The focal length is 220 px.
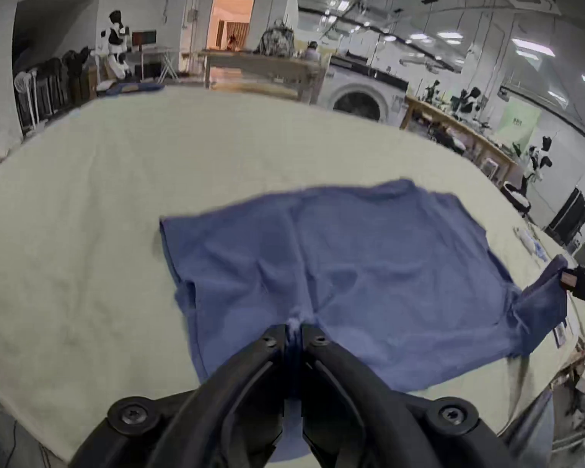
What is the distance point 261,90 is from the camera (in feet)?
4.808

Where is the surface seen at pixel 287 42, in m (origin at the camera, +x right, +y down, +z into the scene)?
(-0.032, -1.328, 1.129)

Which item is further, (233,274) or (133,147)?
(133,147)

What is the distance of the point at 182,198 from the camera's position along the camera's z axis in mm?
275

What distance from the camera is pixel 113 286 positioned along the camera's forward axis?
0.575 ft

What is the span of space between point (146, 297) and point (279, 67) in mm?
1554

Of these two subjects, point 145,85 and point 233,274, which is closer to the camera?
point 233,274

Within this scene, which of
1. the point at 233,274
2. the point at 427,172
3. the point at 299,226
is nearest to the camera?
the point at 233,274

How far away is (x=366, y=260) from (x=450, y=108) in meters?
6.093

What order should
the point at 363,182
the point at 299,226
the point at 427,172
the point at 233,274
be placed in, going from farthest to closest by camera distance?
1. the point at 427,172
2. the point at 363,182
3. the point at 299,226
4. the point at 233,274

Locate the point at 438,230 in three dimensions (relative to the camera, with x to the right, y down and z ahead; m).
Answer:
(0.282, -0.006, 0.362)

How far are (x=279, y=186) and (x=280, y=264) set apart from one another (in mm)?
149

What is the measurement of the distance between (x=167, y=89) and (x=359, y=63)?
3.702 ft

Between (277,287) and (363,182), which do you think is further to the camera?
(363,182)

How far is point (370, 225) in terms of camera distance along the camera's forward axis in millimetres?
327

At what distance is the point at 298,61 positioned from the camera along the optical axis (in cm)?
115.4

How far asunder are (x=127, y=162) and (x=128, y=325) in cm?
28.7

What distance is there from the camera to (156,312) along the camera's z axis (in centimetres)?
17.7

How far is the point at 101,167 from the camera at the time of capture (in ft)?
0.905

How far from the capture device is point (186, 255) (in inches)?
8.81

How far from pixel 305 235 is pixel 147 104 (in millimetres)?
684

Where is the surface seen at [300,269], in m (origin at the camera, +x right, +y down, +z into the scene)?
(0.009, 0.040, 0.242)

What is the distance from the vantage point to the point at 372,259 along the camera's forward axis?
0.280m
